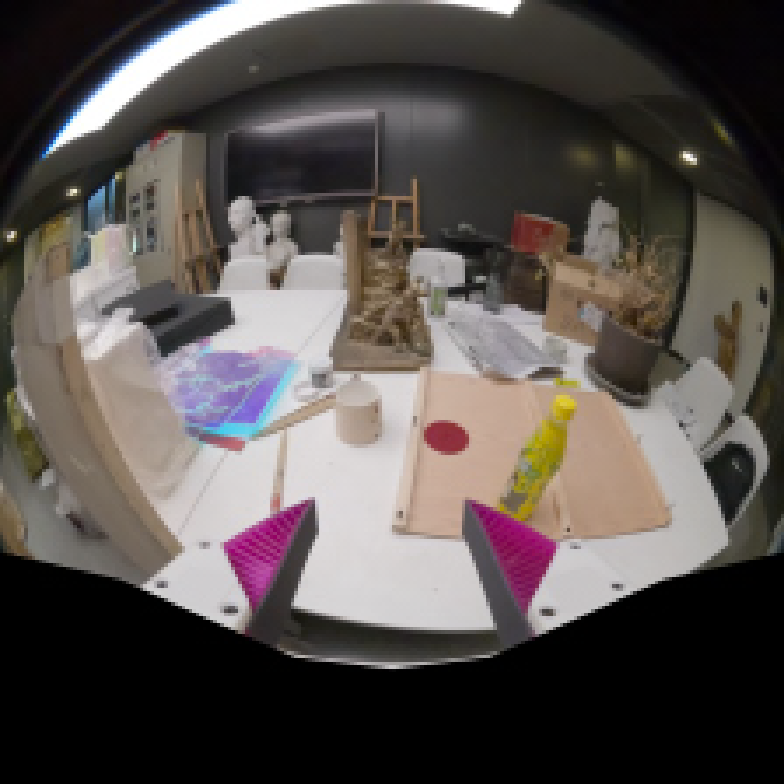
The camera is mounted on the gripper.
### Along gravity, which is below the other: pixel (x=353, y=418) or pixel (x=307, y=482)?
pixel (x=307, y=482)

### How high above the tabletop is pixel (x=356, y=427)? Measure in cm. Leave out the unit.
4.5

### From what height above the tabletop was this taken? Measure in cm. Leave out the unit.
42.4

